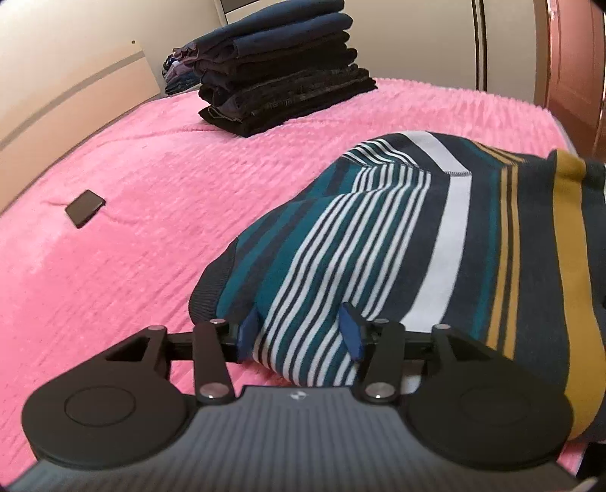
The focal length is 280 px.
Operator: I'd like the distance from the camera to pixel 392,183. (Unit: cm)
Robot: around 19.8 cm
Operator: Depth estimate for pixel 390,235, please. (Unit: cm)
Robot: around 15.7 cm
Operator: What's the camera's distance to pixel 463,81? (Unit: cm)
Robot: around 106.5 cm
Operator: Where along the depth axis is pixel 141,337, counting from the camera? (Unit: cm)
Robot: around 8.3 cm
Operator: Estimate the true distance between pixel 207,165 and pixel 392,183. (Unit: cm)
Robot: around 28.9 cm
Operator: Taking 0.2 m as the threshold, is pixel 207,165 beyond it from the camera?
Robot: yes
